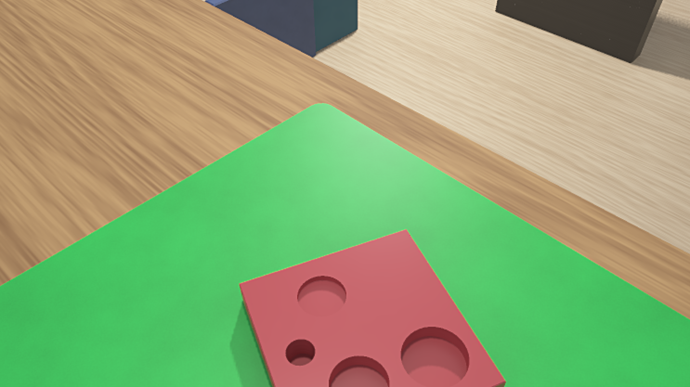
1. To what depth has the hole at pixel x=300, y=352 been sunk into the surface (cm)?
1.5
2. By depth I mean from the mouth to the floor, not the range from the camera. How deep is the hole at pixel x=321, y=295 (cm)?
0.4
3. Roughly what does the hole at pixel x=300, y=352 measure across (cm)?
1.5
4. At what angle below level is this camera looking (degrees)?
45
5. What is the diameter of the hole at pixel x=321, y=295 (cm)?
2.7
